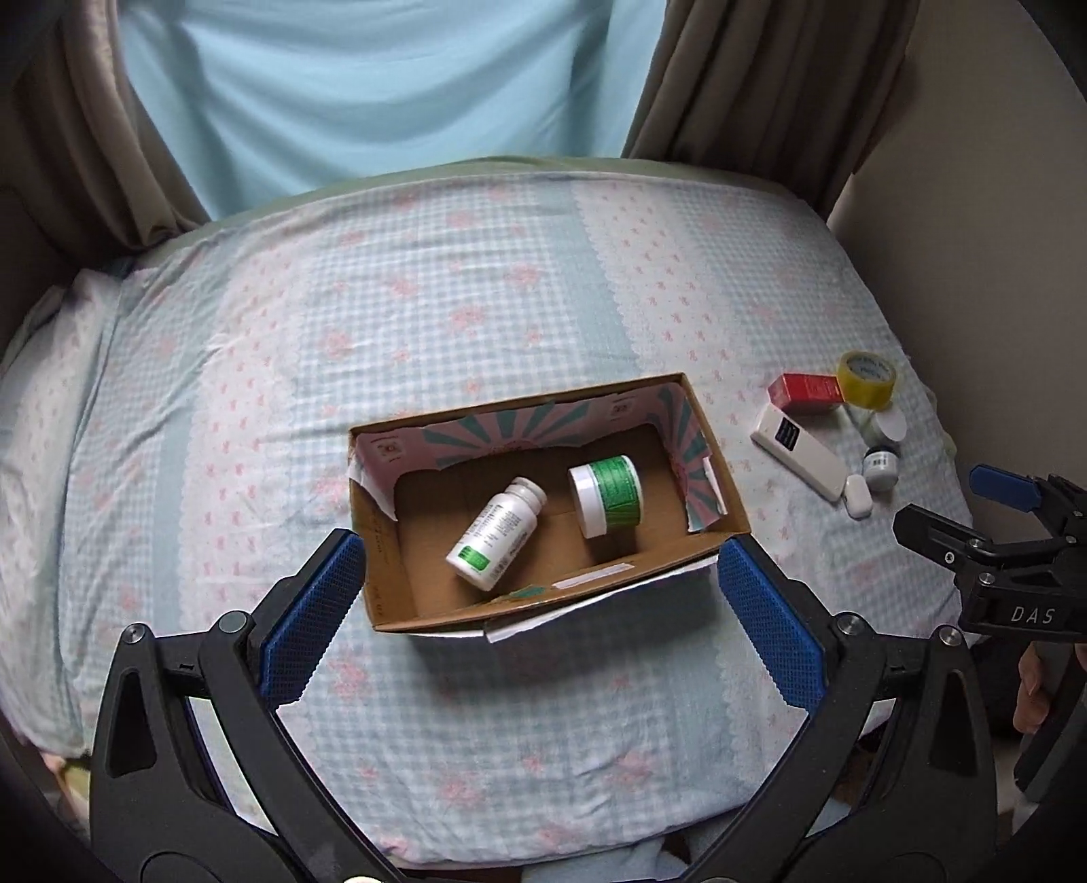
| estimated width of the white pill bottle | 1.9 inches |
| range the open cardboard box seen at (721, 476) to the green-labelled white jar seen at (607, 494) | 4.0 inches |
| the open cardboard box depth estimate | 13.3 inches |
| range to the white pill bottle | 13.4 inches |
